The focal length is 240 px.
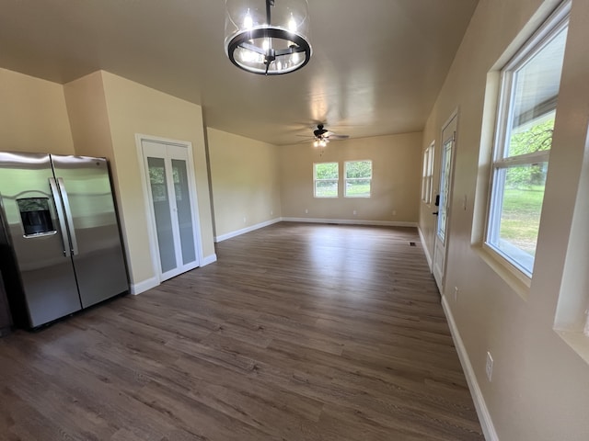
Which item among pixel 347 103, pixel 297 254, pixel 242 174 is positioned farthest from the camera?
pixel 242 174

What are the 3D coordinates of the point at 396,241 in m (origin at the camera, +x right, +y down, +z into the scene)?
(2.33, 0.47, 5.55)

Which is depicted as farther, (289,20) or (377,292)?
(377,292)

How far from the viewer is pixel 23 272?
2330 millimetres

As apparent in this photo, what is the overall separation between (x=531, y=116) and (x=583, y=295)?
97 cm

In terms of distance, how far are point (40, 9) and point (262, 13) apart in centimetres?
176

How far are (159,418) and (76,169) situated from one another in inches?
103

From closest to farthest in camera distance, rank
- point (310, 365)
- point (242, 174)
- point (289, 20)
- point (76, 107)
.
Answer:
point (289, 20) < point (310, 365) < point (76, 107) < point (242, 174)

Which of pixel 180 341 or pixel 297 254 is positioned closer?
pixel 180 341

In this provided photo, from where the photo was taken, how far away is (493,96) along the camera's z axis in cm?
160

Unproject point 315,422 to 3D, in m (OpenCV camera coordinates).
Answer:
(0.12, 1.22, 1.46)

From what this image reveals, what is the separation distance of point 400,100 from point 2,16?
14.6ft

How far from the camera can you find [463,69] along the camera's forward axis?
2.23 m

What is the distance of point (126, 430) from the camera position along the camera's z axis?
1.43m

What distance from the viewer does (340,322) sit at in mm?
2471

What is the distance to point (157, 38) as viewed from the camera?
7.00 feet

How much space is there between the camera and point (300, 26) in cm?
132

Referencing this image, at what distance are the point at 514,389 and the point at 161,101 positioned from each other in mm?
4387

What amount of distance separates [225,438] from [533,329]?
1625mm

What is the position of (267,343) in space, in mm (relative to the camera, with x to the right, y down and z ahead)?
(-245, 1110, 2186)

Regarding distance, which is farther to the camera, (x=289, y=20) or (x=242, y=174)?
(x=242, y=174)

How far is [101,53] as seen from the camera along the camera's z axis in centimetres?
236

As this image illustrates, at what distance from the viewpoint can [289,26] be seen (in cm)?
129
